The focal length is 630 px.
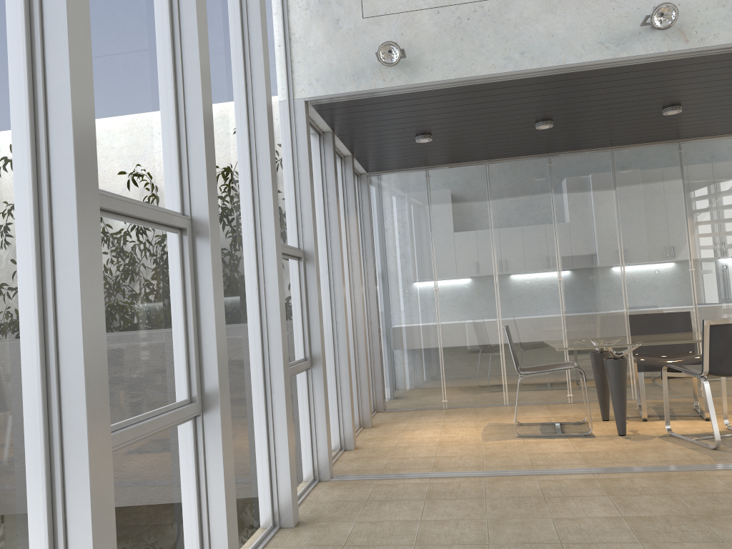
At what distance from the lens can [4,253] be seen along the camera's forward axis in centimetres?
163

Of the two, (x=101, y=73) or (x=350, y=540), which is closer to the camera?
(x=101, y=73)

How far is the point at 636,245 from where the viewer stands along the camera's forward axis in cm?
675

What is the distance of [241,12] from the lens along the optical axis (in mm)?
3637

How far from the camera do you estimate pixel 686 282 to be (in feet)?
21.7

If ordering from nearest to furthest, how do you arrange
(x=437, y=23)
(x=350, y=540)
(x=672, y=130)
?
(x=350, y=540), (x=437, y=23), (x=672, y=130)

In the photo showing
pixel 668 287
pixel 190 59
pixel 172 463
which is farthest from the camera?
pixel 668 287

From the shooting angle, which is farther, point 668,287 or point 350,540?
point 668,287

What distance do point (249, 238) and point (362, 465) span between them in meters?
2.15

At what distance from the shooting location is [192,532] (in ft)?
8.34

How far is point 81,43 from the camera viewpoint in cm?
185

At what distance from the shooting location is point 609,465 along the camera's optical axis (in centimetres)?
429

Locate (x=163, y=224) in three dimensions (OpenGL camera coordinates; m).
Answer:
(-0.79, 0.20, -2.47)

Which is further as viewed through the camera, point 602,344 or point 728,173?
point 728,173

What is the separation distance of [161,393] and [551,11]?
3.54 m

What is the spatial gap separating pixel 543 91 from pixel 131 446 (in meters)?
3.89

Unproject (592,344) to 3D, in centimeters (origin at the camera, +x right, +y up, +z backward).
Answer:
(188, -58, -526)

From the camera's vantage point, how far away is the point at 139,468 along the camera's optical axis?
219cm

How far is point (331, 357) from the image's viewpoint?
17.2 feet

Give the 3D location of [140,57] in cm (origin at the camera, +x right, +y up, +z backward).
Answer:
(-86, 83, -243)

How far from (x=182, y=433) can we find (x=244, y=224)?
4.21ft

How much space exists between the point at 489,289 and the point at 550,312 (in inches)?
27.1

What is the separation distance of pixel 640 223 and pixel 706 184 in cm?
77
